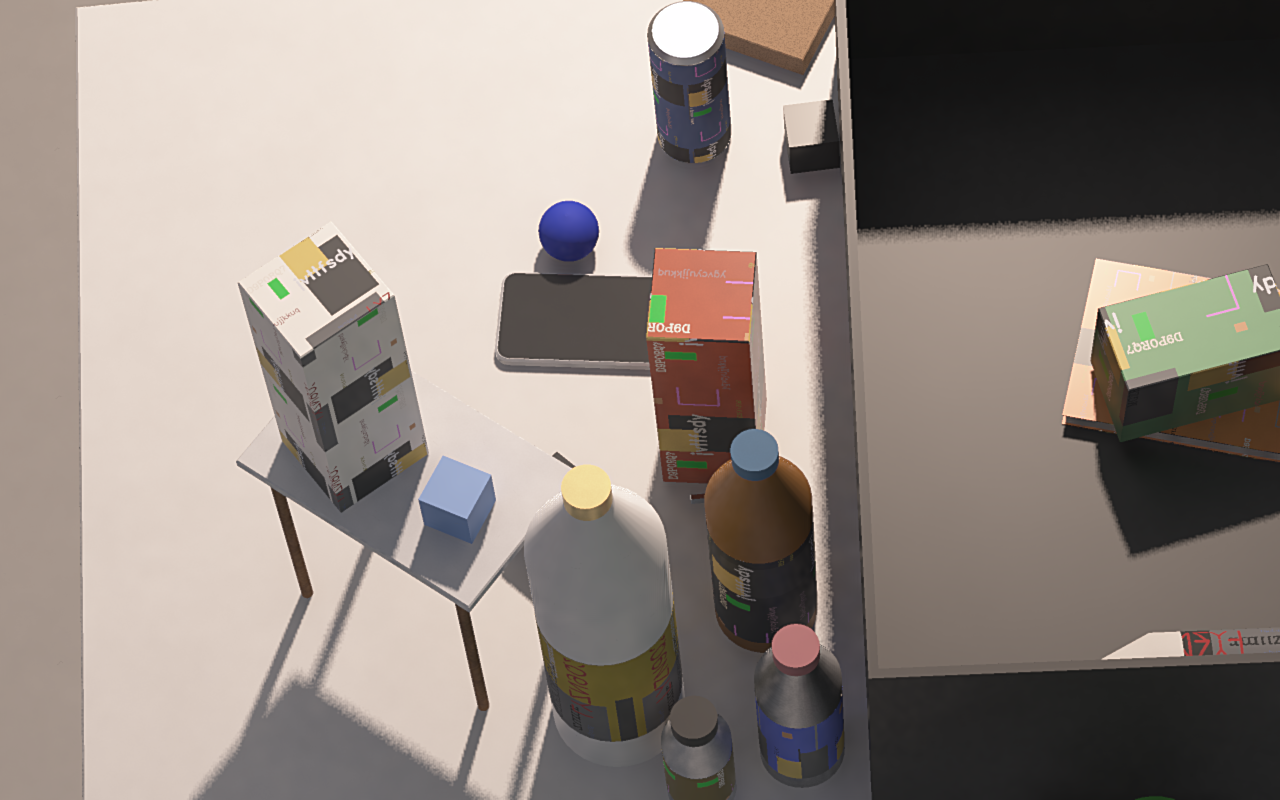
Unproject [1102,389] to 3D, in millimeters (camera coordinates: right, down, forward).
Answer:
(314, -7, 2846)

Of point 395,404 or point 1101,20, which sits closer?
point 395,404

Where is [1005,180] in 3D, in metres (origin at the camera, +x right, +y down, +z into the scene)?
(0.258, -0.155, 2.959)

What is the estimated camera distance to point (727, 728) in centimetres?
268.1

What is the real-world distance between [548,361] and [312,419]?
377mm

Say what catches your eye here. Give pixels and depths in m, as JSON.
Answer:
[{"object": "bottle", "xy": [698, 752], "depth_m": 2.662}, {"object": "block", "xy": [811, 136], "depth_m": 2.948}]

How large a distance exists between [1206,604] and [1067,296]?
0.831ft

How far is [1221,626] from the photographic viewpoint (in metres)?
2.780

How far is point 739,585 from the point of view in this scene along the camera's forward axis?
271.4 cm

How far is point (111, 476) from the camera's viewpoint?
9.480 ft

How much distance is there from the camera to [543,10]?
10.028 feet

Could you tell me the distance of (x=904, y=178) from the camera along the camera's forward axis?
9.727 ft

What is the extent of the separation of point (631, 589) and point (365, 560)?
342 mm

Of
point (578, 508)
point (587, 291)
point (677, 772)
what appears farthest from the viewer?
point (587, 291)

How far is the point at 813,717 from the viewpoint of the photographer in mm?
2654

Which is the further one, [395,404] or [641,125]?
[641,125]

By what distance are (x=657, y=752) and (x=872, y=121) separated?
0.511 meters

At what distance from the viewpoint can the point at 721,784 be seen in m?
2.702
